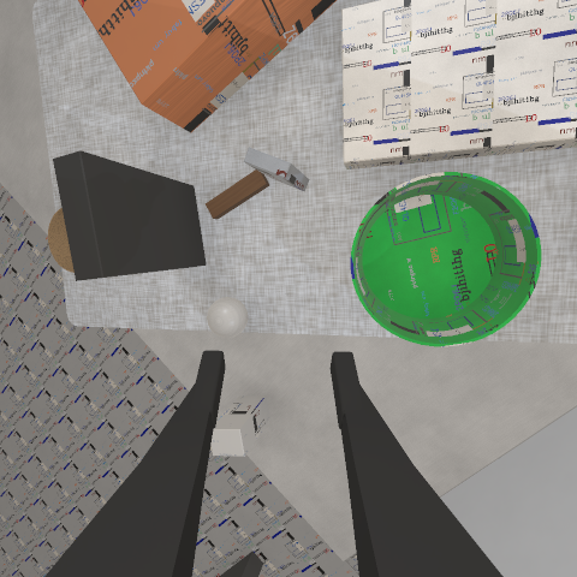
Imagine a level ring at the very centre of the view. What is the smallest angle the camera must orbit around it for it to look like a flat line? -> 73°
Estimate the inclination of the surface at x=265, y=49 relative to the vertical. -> 0°
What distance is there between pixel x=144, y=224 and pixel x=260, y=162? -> 10 cm
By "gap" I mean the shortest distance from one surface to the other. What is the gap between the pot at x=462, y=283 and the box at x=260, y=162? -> 7 cm
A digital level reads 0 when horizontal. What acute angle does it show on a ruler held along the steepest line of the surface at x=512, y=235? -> 89°
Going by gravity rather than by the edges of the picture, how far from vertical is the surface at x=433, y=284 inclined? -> 90°
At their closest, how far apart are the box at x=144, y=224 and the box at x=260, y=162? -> 8 cm
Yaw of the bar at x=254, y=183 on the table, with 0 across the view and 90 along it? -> 29°
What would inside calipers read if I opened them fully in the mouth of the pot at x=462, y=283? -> 11 cm
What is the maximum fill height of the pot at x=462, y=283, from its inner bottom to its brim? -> 7 cm
